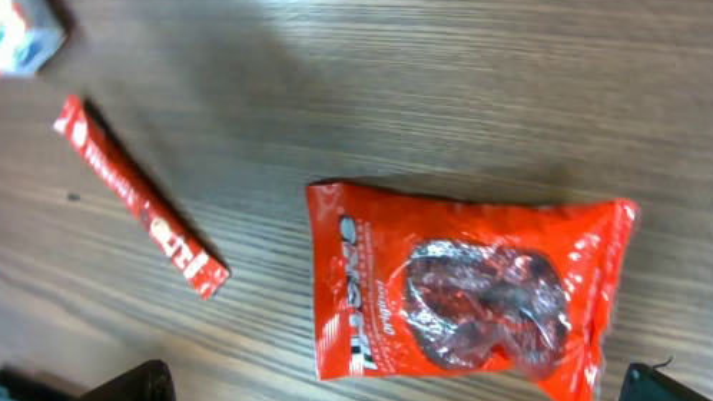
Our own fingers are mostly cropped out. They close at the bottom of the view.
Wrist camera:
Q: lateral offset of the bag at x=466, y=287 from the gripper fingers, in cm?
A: right: 3.1 centimetres
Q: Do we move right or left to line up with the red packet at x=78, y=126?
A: left
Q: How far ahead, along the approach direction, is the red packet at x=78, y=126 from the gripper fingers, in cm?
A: 22.6 centimetres
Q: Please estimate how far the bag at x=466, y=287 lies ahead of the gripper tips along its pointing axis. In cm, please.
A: 10.5 centimetres
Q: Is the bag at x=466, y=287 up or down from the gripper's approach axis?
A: down
